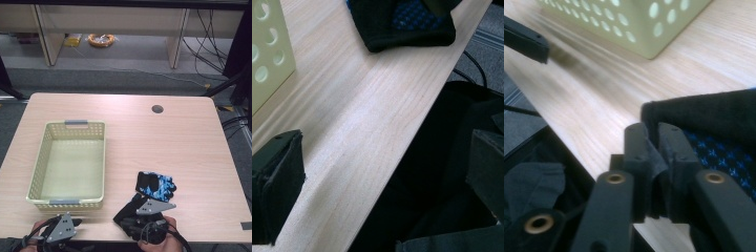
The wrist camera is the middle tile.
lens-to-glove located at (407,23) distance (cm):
17.1
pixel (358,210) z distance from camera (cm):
11.5
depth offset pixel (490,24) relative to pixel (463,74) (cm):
17.6
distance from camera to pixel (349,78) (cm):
15.6
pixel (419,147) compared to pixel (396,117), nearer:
pixel (396,117)
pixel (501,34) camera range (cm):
123.1
